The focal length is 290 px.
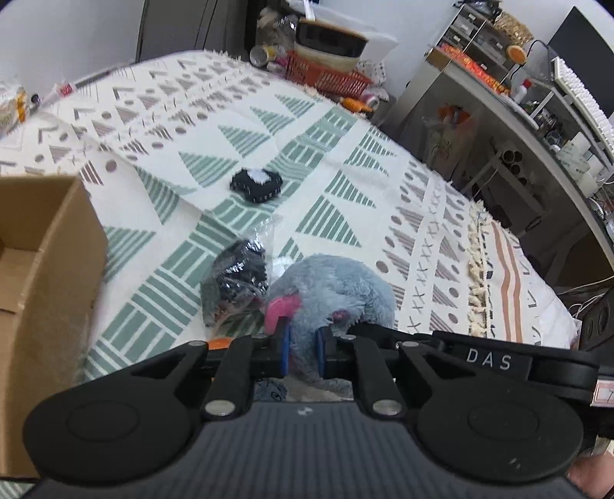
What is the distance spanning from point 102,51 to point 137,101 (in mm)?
1167

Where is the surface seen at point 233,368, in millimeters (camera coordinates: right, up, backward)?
(-21, -33, -78)

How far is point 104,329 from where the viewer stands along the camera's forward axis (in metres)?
0.178

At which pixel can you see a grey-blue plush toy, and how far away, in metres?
[337,291], 0.143 metres

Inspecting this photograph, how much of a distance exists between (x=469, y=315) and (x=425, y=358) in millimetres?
305

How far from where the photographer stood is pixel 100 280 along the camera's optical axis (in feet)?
0.657

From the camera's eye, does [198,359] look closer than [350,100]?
Yes

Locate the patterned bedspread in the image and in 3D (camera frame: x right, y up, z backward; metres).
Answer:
[345,184], at (0.054, 0.095, -0.370)

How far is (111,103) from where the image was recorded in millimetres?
322

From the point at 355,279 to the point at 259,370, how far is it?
2.96 inches

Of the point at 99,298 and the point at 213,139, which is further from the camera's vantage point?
the point at 213,139

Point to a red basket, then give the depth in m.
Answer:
(325, 76), 0.510 m

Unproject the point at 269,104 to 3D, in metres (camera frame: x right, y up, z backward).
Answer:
(-0.059, 0.260, -0.438)

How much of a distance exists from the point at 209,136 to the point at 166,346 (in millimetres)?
279

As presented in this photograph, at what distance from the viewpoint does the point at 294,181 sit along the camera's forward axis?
1.127 ft

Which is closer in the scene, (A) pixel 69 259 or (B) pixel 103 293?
(A) pixel 69 259

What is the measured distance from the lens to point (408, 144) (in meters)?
0.887

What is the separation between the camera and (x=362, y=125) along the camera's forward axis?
0.508 metres

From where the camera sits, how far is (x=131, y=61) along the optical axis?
106.5 cm

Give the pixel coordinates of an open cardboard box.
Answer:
(42, 291)

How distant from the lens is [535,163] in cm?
64.9
